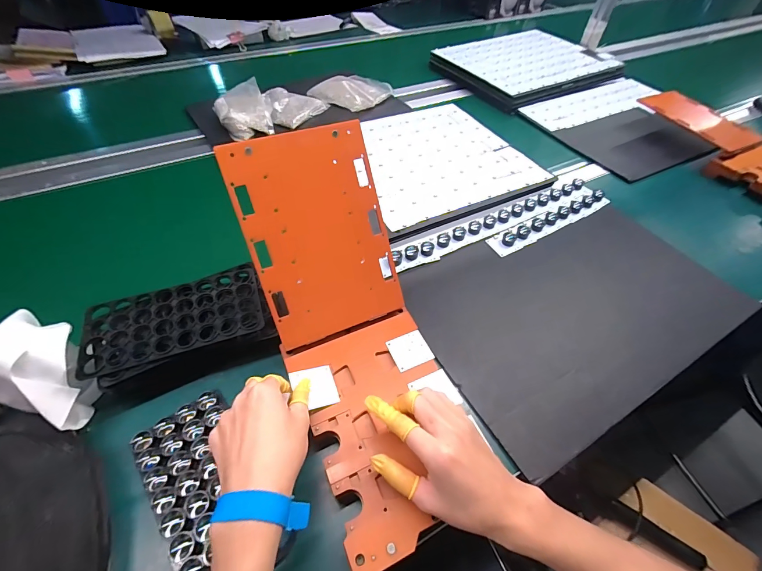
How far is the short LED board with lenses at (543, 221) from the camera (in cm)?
62.6
